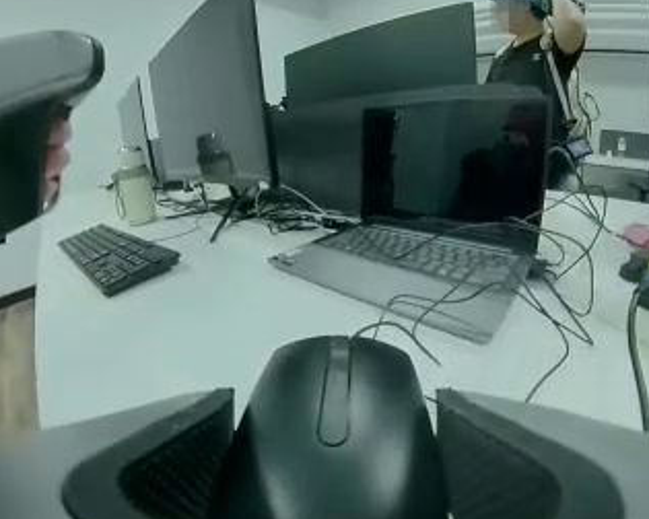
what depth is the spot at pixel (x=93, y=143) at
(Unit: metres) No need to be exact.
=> Approximately 2.04 m.
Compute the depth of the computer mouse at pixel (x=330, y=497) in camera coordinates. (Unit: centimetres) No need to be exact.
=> Around 7 cm.
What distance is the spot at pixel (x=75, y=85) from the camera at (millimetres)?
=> Somewhere near 103 mm.
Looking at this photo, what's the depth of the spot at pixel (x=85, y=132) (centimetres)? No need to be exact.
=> About 198 cm.
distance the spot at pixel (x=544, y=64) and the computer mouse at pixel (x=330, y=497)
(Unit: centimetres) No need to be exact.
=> roughly 147 cm
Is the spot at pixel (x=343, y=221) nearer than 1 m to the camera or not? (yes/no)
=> yes
